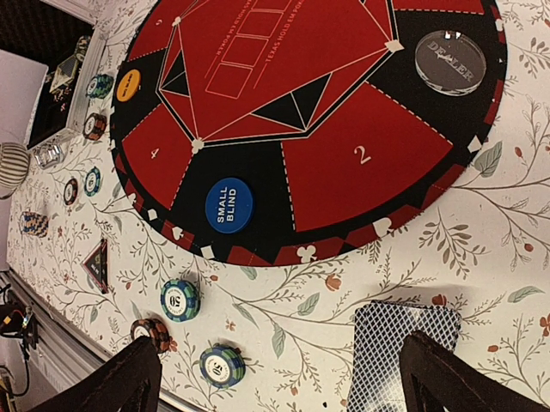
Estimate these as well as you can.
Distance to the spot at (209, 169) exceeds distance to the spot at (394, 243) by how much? Relative to the spot at (394, 243), the spot at (209, 169) is further back by 2.8 in.
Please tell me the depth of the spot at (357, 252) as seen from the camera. The picture puts the spot at (357, 252) at a depth of 8.1 in.
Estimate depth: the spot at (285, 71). The distance from the camera to the spot at (285, 71) is 9.8 in.
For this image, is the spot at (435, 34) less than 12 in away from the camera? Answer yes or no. yes
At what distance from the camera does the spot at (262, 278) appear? The estimated depth of the spot at (262, 278) from the camera is 9.2 in.
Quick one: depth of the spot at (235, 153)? Measured from the camera, the spot at (235, 153) is 10.1 in away.
